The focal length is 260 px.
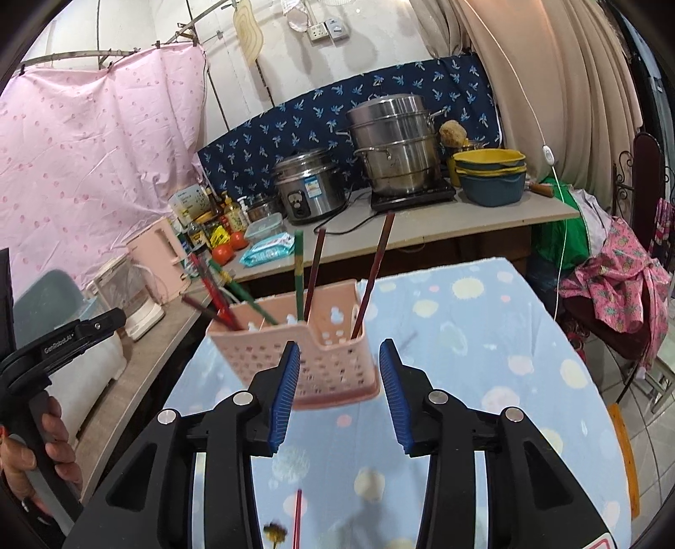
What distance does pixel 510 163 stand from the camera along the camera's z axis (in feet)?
1.774

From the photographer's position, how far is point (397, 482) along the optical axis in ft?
0.693

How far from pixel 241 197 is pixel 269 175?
0.173m

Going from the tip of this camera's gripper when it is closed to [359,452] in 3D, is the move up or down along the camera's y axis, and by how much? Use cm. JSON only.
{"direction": "down", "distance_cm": 15.7}

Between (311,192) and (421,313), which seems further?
(311,192)

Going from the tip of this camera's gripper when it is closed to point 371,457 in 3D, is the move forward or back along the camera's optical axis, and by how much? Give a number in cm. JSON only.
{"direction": "forward", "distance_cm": 11.6}

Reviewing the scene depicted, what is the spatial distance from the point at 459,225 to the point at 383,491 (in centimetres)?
60.1

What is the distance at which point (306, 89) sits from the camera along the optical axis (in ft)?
3.260

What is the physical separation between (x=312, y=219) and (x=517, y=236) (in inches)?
28.51

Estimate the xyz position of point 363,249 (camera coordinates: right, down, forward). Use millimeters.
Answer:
(61, -86, 655)

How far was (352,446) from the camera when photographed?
26.4 cm

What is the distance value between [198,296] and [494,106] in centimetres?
128.2

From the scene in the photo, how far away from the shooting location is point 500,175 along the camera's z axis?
564mm

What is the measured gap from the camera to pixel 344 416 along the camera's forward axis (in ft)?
0.995

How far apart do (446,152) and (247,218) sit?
2.977ft

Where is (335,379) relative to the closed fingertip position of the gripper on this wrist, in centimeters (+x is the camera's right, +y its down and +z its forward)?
(-0.5, 7.8, 17.2)

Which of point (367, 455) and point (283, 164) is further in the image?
point (283, 164)

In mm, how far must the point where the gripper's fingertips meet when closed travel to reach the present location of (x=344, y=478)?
206

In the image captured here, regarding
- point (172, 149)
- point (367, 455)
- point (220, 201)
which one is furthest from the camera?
point (220, 201)

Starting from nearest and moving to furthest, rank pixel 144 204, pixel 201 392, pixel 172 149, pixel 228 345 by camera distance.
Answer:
pixel 228 345 → pixel 201 392 → pixel 144 204 → pixel 172 149

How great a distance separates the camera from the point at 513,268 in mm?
449

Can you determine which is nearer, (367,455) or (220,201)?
(367,455)

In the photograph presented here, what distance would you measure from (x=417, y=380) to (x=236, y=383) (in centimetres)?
39.2

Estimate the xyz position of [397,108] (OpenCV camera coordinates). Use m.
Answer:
(0.174, -0.520, 0.635)

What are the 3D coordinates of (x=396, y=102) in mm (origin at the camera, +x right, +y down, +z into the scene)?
(170, -538, 626)

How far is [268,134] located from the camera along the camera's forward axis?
3.425 feet

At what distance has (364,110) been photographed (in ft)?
2.199
